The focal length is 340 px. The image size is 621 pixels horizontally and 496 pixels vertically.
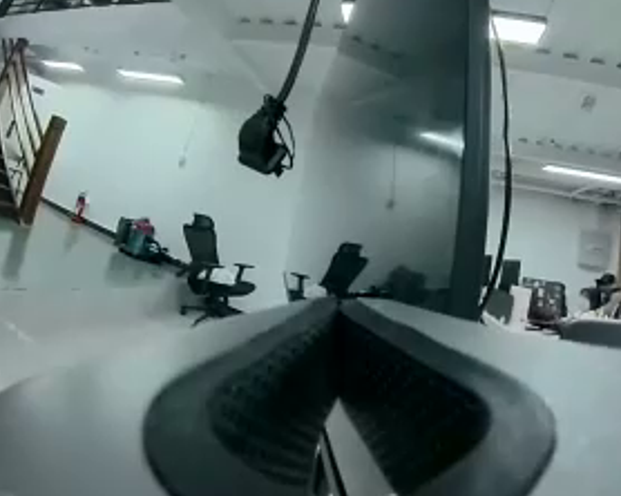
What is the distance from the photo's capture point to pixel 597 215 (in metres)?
4.538

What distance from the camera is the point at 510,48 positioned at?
2.009 metres

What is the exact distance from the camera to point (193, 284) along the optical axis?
11.156ft

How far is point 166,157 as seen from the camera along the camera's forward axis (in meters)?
4.258

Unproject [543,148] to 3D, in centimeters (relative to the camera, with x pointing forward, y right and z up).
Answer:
(377.1, 312.9, 114.4)

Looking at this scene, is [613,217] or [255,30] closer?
[255,30]

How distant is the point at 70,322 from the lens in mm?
2293

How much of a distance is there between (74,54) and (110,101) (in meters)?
1.203

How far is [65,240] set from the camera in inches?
138.21

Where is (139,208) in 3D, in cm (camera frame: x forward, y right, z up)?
(431.6, -229.2, 42.5)

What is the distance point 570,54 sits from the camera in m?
1.878

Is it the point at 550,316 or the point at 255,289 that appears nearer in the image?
the point at 550,316

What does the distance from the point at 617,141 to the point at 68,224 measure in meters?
7.116

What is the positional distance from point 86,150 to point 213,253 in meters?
2.982

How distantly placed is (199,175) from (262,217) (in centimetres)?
104.2

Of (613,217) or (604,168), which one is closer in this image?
(604,168)

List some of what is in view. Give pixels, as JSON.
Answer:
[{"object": "screen", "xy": [441, 90]}]

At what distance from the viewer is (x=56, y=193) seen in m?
4.701
